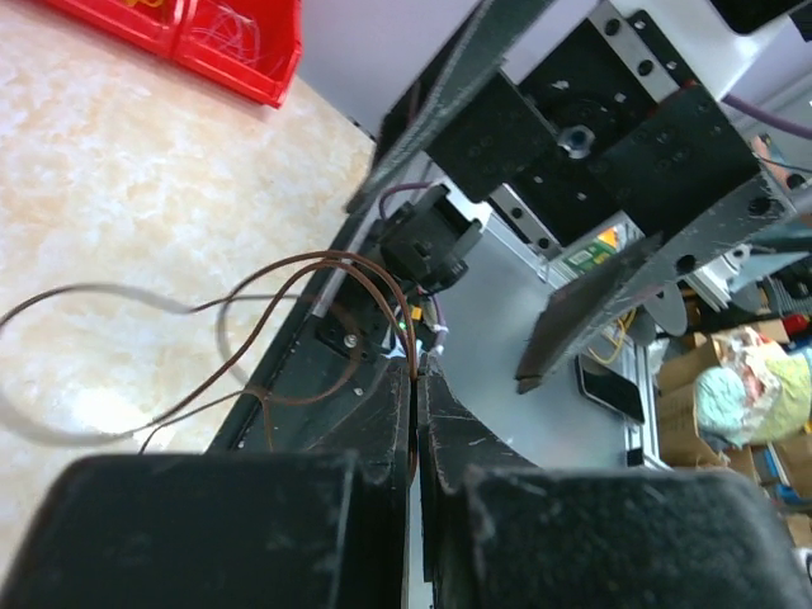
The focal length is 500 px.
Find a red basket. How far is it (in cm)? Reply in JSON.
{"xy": [241, 43], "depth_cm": 61.4}
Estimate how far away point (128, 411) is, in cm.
36.0
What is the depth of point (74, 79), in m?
0.455
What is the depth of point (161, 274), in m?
0.423
